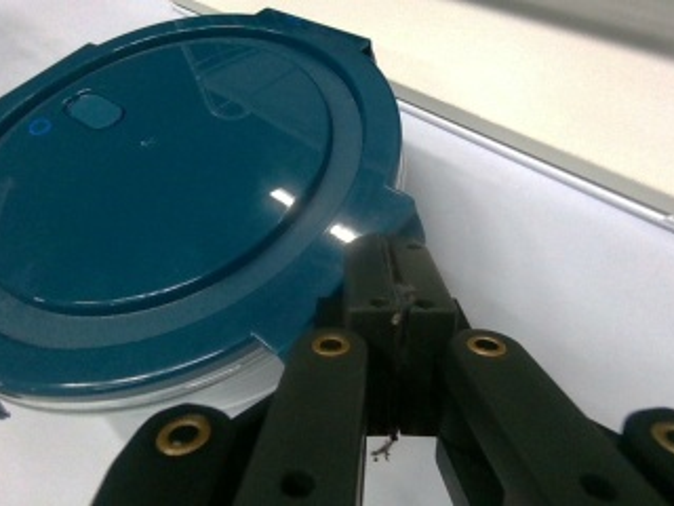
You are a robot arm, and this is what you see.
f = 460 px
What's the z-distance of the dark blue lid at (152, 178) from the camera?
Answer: Close to 12.1 cm.
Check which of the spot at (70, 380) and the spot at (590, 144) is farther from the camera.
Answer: I think the spot at (590, 144).
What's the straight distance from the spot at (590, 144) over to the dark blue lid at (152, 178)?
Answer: My estimate is 16.7 cm.
